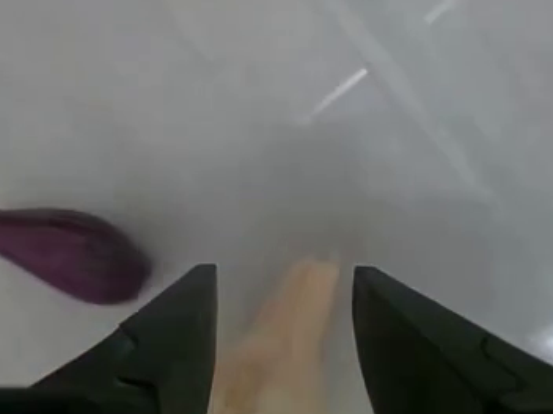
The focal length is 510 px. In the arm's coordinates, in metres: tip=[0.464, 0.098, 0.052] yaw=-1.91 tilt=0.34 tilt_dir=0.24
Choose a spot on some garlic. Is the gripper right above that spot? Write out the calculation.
Garlic: pixel (278, 337)
Where the gripper would land: (304, 244)
Offset right in the image ~ -0.007 m
Offset up in the image ~ -0.029 m
Image right, in the arm's axes = (cos(yaw), sin(yaw)) = (cos(-1.91), sin(-1.91)) = (-0.333, -0.943)
Image up, in the arm's axes = (-sin(yaw), cos(yaw)) = (0.943, -0.333)
Move = offset right * image right + offset up * image up = -0.007 * (-0.333, -0.943) + (-0.029) * (0.943, -0.333) = (-0.025, 0.016) m
New position = tip + move = (0.464, 0.098) + (-0.025, 0.016) = (0.439, 0.114) m
Length of the move = sqrt((-0.025)**2 + 0.016**2) = 0.030 m
Lined up (within 0.02 m)? 0.030 >= 0.02, so no
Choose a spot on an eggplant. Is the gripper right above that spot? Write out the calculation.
Eggplant: pixel (58, 250)
Where the gripper would land: (304, 244)
Offset right in the image ~ -0.067 m
Offset up in the image ~ 0.000 m
Image right, in the arm's axes = (cos(yaw), sin(yaw)) = (cos(-1.91), sin(-1.91)) = (-0.333, -0.943)
Image up, in the arm's axes = (-sin(yaw), cos(yaw)) = (0.943, -0.333)
Move = offset right * image right + offset up * image up = -0.067 * (-0.333, -0.943) + 0.000 * (0.943, -0.333) = (0.022, 0.063) m
New position = tip + move = (0.464, 0.098) + (0.022, 0.063) = (0.486, 0.161) m
Length of the move = sqrt(0.022**2 + 0.063**2) = 0.067 m
Lined up (within 0.02 m)? 0.067 >= 0.02, so no
